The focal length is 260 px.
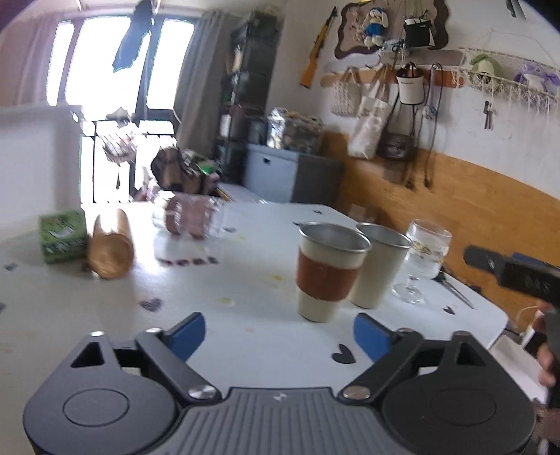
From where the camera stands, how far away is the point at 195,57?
1.864 meters

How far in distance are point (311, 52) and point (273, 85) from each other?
45.7 centimetres

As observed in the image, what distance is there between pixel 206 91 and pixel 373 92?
160.2cm

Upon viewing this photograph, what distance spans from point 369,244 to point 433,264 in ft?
0.498

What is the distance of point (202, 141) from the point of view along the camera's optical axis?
90.01 inches

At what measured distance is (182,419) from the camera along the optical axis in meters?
0.050

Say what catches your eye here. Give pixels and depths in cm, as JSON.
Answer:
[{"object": "white table", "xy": [88, 315], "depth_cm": 23.4}, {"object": "sleeved cup", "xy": [329, 271], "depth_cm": 27.4}]

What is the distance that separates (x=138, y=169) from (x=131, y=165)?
0.289 ft

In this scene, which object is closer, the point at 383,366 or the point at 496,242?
the point at 383,366

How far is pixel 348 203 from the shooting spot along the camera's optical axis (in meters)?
1.613

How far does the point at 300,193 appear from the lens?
1.550 meters

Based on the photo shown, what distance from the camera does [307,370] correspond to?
240mm

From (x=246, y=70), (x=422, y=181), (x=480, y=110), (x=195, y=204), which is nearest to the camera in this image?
(x=195, y=204)

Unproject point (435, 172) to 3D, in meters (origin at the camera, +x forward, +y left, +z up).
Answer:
(1.077, -0.774, 0.410)

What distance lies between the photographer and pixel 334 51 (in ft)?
5.062

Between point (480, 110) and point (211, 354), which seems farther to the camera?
point (480, 110)

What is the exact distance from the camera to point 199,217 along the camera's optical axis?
447 millimetres

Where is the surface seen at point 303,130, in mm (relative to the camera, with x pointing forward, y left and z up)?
(1601, -169, 838)
